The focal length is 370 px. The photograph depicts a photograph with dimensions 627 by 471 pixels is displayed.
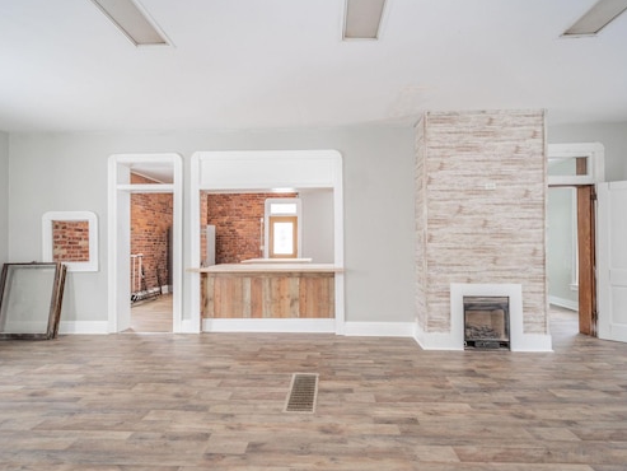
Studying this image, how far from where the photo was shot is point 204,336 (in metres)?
4.99

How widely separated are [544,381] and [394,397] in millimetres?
1497

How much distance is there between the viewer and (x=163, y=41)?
302cm

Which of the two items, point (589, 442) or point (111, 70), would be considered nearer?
point (589, 442)

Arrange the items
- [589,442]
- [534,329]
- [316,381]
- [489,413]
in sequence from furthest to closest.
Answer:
[534,329], [316,381], [489,413], [589,442]

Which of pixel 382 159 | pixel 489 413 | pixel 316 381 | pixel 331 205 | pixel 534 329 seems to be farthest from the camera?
pixel 331 205

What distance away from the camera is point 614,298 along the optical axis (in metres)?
4.65

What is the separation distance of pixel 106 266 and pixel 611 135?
23.5 ft

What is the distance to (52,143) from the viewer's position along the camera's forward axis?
17.5 feet

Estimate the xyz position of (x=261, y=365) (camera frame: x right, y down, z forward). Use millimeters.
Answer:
(-536, 1352, 3740)

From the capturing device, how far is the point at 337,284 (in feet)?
16.5

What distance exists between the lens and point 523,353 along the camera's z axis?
418 cm

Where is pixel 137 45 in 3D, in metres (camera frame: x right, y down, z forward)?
(-1.44, -1.56, 3.07)

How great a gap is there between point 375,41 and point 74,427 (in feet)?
11.8

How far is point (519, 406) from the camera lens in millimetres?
2751

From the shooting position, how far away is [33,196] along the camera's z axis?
209 inches

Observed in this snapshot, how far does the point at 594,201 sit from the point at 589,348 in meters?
1.92

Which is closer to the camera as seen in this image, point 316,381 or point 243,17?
point 243,17

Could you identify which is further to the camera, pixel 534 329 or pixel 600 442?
pixel 534 329

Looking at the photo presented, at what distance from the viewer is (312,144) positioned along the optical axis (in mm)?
5144

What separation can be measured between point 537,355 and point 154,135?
18.7 ft

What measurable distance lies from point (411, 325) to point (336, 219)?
177cm

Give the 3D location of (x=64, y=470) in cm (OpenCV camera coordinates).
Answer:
(-139, 131, 202)
